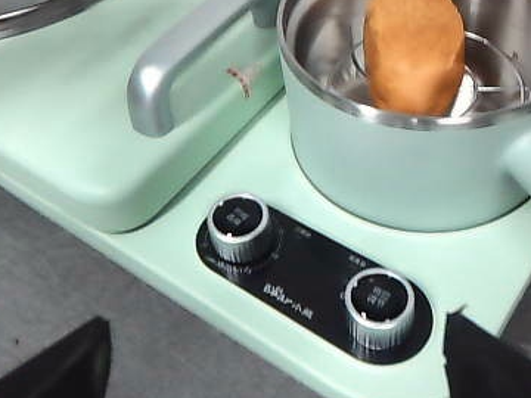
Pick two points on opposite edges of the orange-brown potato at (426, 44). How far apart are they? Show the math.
Real size ~ 5.1 cm
Opposite edges: (364, 41), (464, 46)
Size in pixels = sqrt((464 - 364)**2 + (46 - 41)**2) = 100 px
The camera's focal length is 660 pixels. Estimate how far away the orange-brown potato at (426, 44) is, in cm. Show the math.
Depth = focal length * real size / size in pixels = 660 * 5.1 / 100 = 33.7 cm
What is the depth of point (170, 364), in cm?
37.9
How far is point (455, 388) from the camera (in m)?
0.114
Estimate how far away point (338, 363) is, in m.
0.313
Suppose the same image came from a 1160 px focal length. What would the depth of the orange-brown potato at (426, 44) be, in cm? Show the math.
Depth = focal length * real size / size in pixels = 1160 * 5.1 / 100 = 59.2 cm
